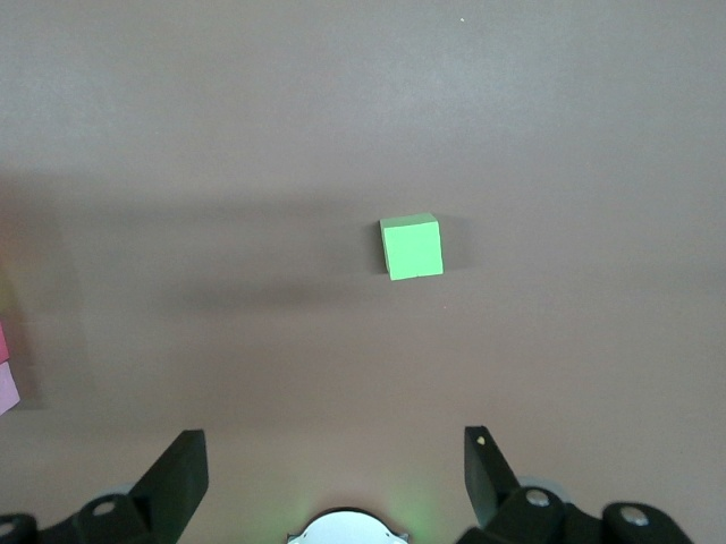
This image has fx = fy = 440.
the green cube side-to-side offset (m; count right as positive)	+0.062
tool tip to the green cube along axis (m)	0.322
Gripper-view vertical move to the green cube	up
